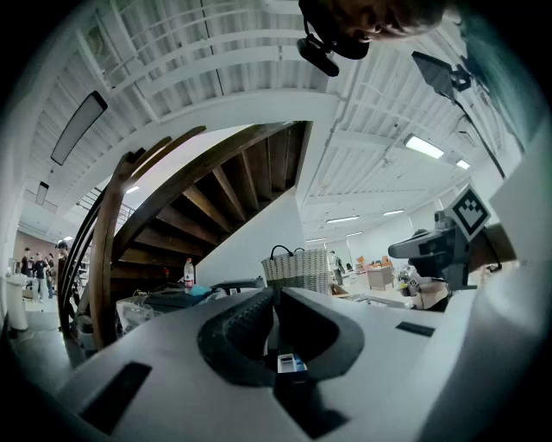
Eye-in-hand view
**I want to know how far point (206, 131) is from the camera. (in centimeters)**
Point (206, 131) sits about 96.5cm away.

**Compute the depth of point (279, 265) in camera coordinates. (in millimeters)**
Looks like 712mm.

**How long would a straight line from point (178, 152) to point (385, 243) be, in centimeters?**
It comes to 687.7cm.

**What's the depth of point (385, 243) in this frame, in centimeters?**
Somewhere near 458.2cm.

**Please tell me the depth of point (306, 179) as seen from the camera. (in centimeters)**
Close to 186.8cm.

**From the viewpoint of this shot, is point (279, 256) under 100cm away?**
Yes.

